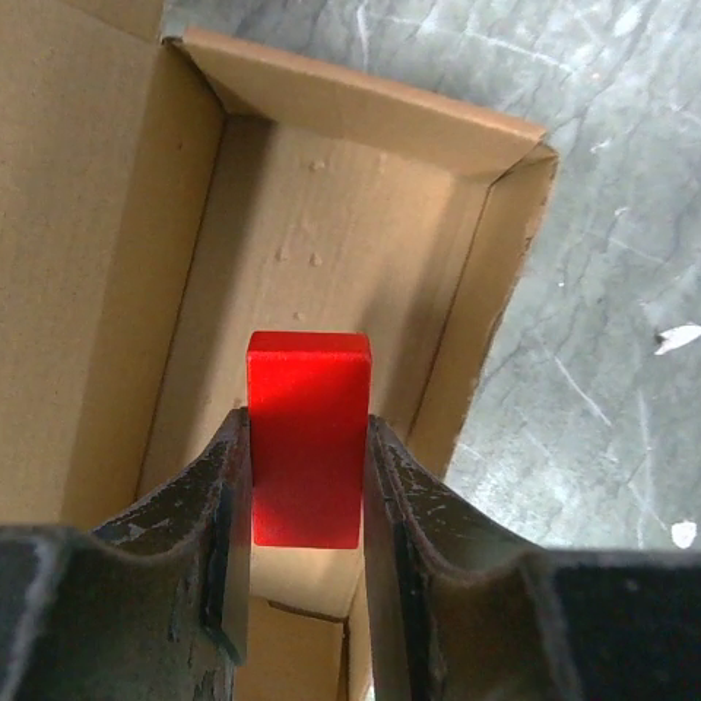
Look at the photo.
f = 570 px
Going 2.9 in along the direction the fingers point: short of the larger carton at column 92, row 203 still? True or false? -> False.
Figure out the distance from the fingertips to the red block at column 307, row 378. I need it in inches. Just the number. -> 1.0
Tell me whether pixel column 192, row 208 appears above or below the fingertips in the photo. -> Above.
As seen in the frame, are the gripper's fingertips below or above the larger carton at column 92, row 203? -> Below.
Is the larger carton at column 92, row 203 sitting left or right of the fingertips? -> left
